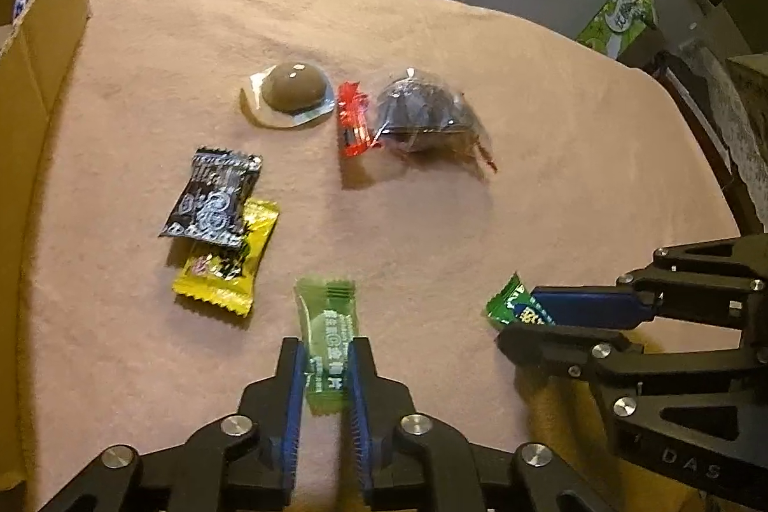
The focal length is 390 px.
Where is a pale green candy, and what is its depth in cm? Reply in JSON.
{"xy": [326, 328], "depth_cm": 13.1}
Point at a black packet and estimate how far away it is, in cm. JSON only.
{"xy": [212, 199], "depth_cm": 13.4}
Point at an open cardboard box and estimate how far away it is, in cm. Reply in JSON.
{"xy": [9, 181], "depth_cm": 10.0}
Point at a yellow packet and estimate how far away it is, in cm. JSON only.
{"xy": [224, 264], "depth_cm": 12.8}
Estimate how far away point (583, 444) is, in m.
0.139
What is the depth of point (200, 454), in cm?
6.6
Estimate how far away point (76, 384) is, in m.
0.107
